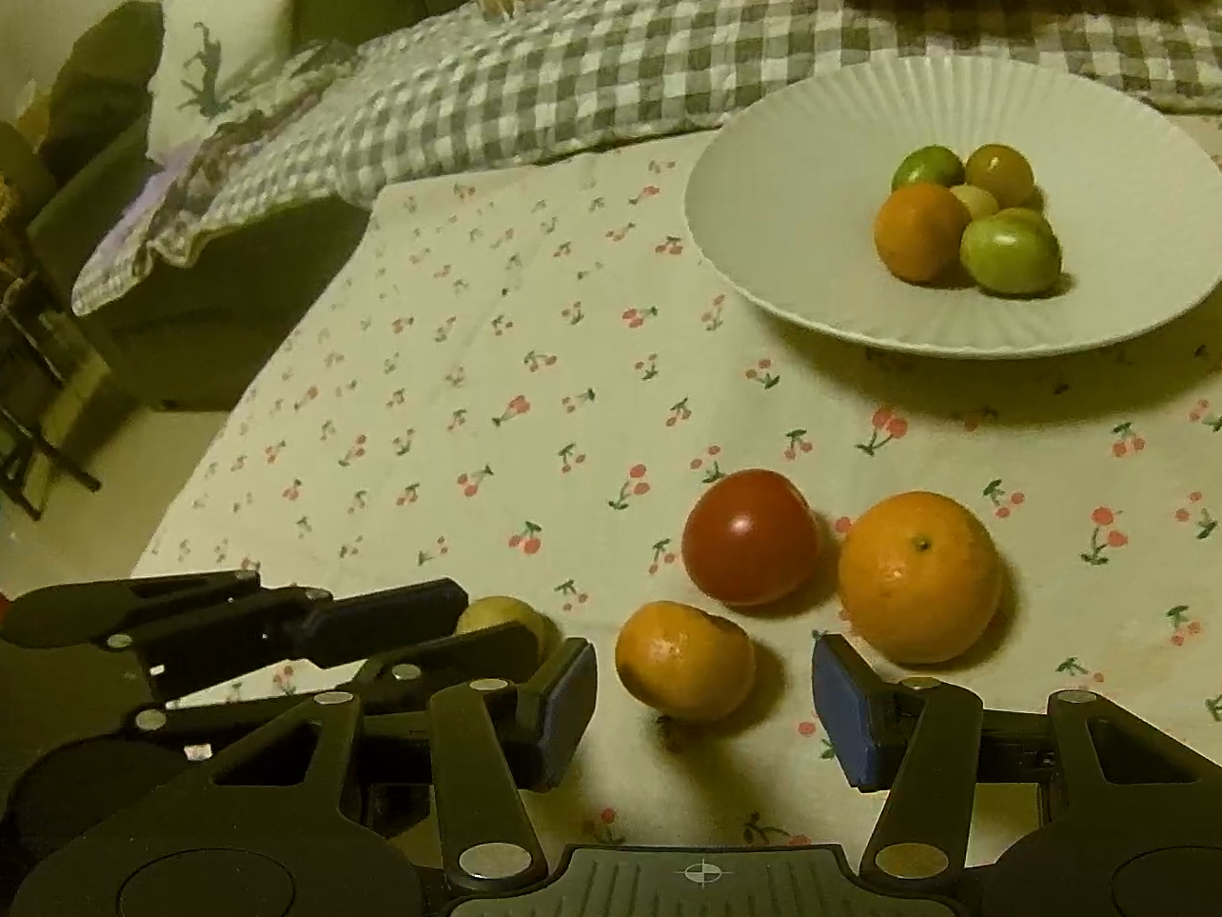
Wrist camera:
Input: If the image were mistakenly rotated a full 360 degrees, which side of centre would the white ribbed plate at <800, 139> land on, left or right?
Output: right
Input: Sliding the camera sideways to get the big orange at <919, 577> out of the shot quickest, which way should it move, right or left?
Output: left
